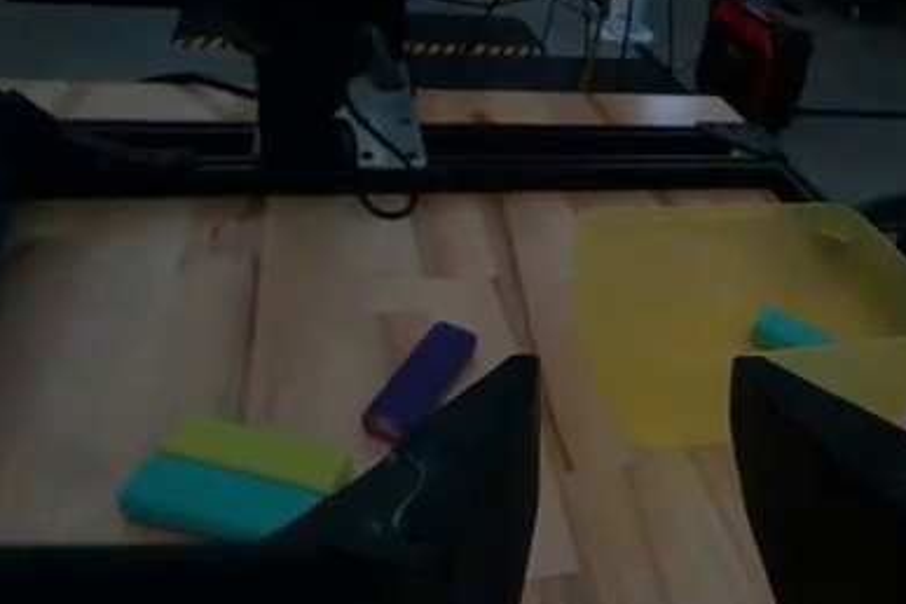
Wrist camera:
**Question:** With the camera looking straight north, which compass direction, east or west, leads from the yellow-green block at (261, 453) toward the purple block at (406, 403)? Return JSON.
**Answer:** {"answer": "east"}

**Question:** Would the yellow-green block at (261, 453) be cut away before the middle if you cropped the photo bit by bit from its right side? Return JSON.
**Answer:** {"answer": "no"}

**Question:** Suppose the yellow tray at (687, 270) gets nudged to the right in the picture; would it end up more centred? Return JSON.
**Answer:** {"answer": "no"}

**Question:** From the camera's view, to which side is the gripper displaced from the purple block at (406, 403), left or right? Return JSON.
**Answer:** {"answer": "right"}

